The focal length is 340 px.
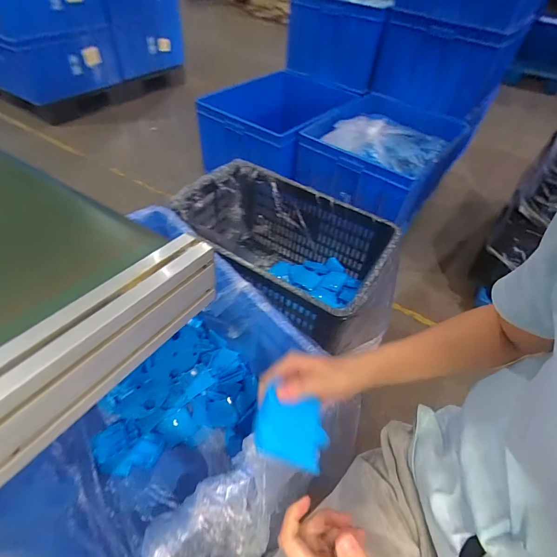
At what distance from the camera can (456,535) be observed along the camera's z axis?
31.7 centimetres

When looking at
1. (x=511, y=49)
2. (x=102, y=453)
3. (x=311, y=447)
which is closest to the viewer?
(x=311, y=447)

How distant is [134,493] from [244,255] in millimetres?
705

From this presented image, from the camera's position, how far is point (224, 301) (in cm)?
69.4

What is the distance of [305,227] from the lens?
104.4 centimetres

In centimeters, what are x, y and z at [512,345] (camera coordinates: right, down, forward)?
(26.9, 7.7, 38.7)

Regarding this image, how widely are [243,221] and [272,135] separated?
0.547 metres

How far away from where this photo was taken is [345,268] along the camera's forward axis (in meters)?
1.051

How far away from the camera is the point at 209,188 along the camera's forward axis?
37.40 inches

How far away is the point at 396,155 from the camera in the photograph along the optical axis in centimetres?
145.4

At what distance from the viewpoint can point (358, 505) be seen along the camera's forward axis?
38.9 cm

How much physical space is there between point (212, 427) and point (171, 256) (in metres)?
0.567

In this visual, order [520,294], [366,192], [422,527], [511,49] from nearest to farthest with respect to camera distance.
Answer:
[520,294] < [422,527] < [366,192] < [511,49]

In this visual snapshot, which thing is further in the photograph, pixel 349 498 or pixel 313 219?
pixel 313 219

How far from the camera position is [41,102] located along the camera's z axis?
212.4cm

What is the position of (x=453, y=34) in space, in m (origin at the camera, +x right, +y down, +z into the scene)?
(0.786, -1.095, 1.508)

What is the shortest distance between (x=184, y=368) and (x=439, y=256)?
1409mm

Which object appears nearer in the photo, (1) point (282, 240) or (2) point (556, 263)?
(2) point (556, 263)

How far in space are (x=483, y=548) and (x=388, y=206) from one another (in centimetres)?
131.1

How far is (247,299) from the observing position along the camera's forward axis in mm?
638

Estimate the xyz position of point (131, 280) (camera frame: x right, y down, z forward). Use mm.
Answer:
(-138, 2, 315)

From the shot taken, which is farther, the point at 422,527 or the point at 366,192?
the point at 366,192

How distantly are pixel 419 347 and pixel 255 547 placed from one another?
30.9 centimetres
